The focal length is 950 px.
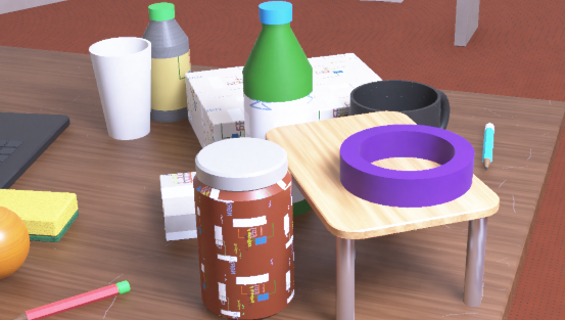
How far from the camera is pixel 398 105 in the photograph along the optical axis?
1005 millimetres

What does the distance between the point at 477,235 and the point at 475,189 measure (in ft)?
0.117

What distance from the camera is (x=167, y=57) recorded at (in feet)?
3.628

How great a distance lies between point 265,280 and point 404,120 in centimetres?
22.6

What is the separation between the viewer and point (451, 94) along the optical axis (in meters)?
1.194

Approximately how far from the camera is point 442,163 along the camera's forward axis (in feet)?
2.569

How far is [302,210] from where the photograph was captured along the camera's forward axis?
0.918 m

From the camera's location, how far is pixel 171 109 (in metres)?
1.133

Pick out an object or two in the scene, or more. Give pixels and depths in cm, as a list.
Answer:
- bottle (168, 64): 111.0 cm
- pencil (73, 303): 77.4 cm

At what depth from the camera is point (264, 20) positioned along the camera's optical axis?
853 millimetres

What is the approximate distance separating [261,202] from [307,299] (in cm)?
11.9

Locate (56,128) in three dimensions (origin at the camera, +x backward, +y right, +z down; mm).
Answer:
(-1102, -264, -37)

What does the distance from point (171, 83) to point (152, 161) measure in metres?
0.122

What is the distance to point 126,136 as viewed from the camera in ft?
3.584

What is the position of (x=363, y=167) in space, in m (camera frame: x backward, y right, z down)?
(-0.730, 0.062, 0.006)
